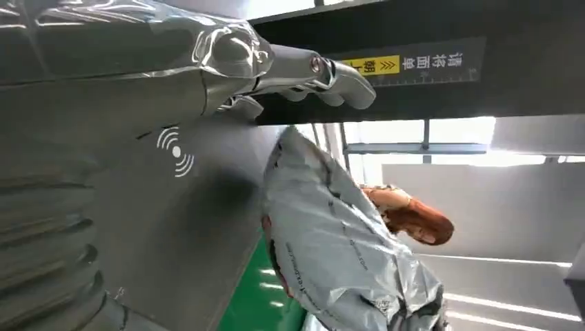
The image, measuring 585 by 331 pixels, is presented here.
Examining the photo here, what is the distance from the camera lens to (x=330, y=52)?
355 millimetres

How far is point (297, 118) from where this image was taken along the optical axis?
418 millimetres
